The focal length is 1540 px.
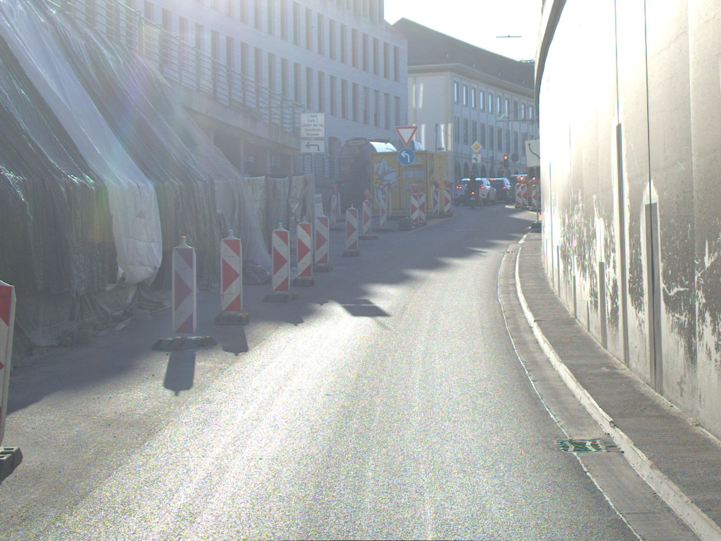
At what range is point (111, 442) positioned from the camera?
1101cm

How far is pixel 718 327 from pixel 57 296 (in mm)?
9297

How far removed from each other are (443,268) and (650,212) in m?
20.5

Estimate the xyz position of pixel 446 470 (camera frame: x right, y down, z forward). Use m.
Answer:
(0.56, 1.28, 9.95)

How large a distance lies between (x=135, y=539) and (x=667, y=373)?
6.35 metres

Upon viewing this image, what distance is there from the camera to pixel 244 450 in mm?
10702

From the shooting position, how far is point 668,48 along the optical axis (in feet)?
40.7

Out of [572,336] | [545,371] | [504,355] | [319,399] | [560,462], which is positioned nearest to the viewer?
[560,462]

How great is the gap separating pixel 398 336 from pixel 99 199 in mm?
4160

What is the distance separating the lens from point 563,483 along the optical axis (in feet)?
31.1

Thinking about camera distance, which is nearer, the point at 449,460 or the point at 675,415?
the point at 449,460

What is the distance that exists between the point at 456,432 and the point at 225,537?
4.10 m

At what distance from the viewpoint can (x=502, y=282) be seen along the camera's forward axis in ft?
98.7

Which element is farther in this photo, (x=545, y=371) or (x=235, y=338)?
(x=235, y=338)

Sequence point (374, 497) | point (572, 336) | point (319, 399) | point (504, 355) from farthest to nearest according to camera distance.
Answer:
point (572, 336), point (504, 355), point (319, 399), point (374, 497)

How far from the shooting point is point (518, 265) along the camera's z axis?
34.8 metres

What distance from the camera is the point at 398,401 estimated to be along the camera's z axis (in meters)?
13.5

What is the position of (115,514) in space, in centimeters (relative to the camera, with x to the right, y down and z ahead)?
(-139, 137, 875)

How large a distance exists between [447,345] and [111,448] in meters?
8.59

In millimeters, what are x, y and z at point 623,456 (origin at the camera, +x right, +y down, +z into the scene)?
(1789, 1256, 10488)

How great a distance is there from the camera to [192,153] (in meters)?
28.9

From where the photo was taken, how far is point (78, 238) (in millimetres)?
17575

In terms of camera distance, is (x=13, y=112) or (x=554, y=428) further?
(x=13, y=112)
